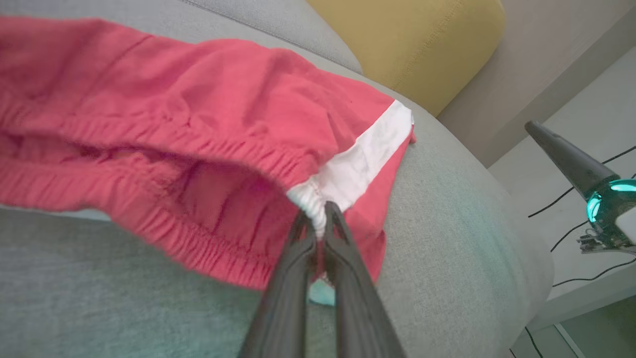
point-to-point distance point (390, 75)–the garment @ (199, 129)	71.6 cm
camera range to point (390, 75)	69.8 cm
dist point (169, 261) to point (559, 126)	117.2 cm
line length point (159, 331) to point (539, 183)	116.0 cm
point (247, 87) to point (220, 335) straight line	12.4 cm
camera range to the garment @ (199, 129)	10.6 cm
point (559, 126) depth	80.8 cm
